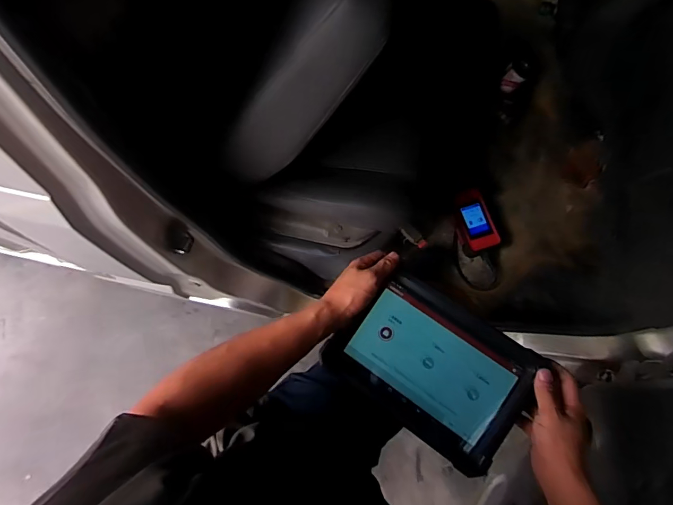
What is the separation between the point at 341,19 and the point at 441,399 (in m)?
0.502

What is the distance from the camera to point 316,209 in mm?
975

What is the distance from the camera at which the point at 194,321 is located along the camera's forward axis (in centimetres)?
168.5

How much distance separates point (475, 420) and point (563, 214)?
2.855ft

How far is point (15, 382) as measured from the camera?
65.94 inches

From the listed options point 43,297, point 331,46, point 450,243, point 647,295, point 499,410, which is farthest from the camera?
point 43,297

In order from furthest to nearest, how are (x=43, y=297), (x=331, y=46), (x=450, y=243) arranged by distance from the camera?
(x=43, y=297) > (x=450, y=243) > (x=331, y=46)

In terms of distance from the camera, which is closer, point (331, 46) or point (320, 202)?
point (331, 46)

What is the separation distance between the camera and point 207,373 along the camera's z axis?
46.9 centimetres

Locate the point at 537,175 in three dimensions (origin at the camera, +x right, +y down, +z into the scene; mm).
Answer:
(617, -236, 1273)

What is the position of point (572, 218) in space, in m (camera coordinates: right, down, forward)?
(0.685, -0.099, 1.206)

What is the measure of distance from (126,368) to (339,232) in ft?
4.455

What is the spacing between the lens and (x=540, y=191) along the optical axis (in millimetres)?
1261

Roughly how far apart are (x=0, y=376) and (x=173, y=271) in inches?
54.36

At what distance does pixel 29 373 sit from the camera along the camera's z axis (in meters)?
1.696

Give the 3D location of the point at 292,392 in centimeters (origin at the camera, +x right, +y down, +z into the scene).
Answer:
(-7.1, 22.5, 66.7)

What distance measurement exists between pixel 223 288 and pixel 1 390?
1.352 m

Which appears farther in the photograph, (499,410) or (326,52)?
(499,410)

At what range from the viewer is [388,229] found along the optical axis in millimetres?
995

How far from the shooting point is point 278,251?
1021mm

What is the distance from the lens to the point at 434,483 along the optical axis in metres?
1.520

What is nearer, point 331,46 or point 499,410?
point 331,46

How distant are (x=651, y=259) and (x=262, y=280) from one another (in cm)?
77.3
